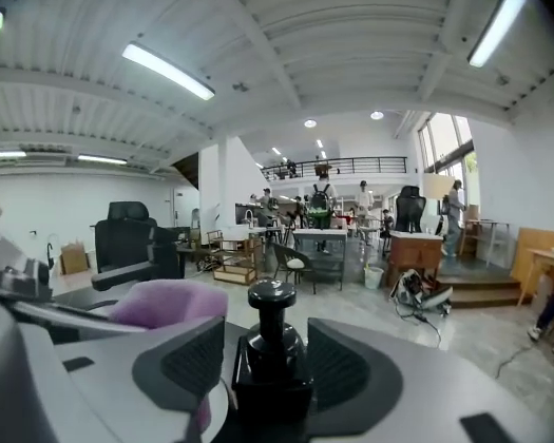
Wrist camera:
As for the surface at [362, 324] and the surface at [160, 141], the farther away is the surface at [160, 141].
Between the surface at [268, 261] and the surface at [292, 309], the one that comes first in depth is the surface at [292, 309].
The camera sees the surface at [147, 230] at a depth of 1.13 metres.
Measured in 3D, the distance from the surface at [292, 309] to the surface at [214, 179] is 3.52 metres.
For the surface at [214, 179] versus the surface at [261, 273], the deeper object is the surface at [214, 179].
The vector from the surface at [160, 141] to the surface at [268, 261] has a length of 3.83 metres.
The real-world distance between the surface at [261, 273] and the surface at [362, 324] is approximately 1.78 metres.
